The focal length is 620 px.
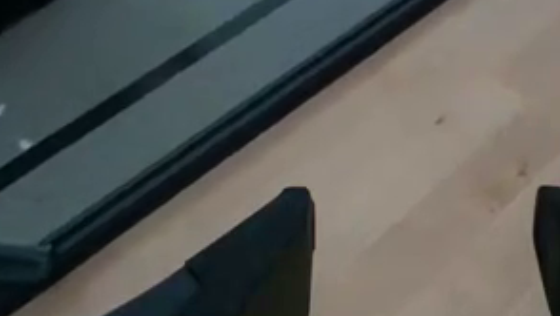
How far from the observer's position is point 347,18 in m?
1.703

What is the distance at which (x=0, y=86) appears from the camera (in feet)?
6.004

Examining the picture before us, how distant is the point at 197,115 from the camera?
62.52 inches

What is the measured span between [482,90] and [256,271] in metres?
0.410

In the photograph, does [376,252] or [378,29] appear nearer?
[376,252]

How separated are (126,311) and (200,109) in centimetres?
154.9

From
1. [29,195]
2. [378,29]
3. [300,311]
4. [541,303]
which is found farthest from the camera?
[29,195]

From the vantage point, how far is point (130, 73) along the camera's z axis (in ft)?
5.734

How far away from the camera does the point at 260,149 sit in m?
0.462

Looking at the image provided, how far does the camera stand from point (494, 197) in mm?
390

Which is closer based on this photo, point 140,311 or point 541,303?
point 140,311

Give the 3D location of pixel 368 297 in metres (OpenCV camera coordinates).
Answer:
(0.053, 0.083, 0.369)

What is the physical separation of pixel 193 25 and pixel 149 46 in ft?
0.451

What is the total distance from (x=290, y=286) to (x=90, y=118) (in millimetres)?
1653

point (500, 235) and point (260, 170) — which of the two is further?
point (260, 170)

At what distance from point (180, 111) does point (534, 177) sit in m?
1.295

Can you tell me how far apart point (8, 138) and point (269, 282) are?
175.2 cm

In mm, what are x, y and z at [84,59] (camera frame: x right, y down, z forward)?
(-544, -281, 1828)

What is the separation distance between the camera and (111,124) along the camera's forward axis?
5.366ft

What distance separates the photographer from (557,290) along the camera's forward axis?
93 mm

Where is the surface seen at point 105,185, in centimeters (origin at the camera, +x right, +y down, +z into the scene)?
(-39.3, 6.0, 150.0)

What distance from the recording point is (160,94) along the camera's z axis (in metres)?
1.670

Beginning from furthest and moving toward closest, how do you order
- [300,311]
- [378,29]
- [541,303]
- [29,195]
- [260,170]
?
1. [29,195]
2. [378,29]
3. [260,170]
4. [541,303]
5. [300,311]
